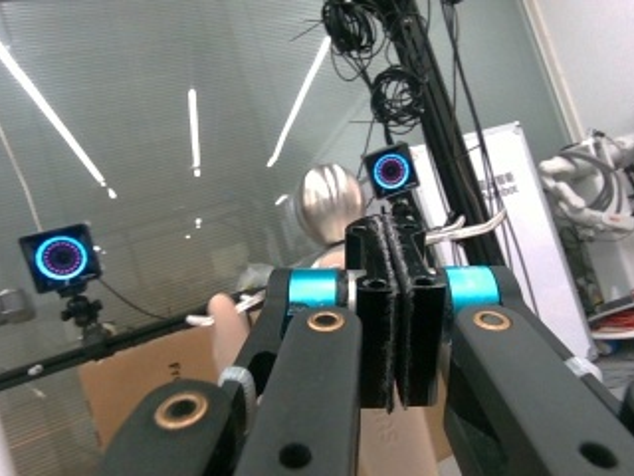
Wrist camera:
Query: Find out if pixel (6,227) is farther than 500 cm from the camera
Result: No.
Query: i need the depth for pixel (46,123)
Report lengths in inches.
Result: Roughly 98.4 in.
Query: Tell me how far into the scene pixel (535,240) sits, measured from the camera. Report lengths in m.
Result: Estimated at 2.196 m.
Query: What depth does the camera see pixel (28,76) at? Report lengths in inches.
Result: Approximately 98.5 in.
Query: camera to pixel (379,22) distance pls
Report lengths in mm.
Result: It's roughly 1309 mm from the lens.
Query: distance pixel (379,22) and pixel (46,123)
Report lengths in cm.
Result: Around 209.6 cm.
